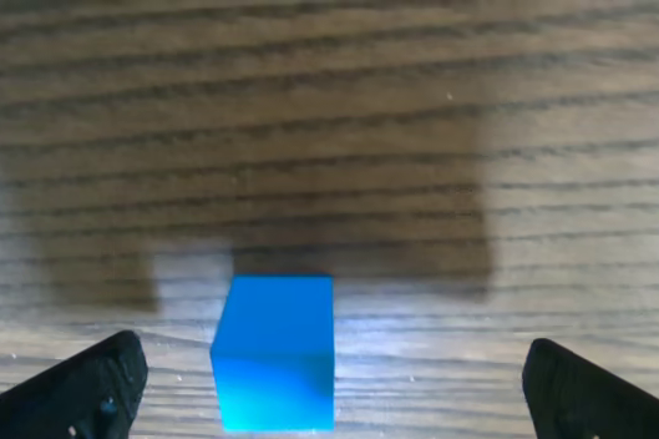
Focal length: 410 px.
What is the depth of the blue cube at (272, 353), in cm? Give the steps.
True size ≈ 2.6 cm
Edge pixels: (211, 353), (333, 353)
Apparent size = 333 - 211 = 122 px
Distance = focal length × true size / apparent size = 410 × 2.6 / 122 = 8.7 cm
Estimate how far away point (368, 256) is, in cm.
10.7
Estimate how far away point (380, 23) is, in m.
0.08
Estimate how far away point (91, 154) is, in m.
0.09
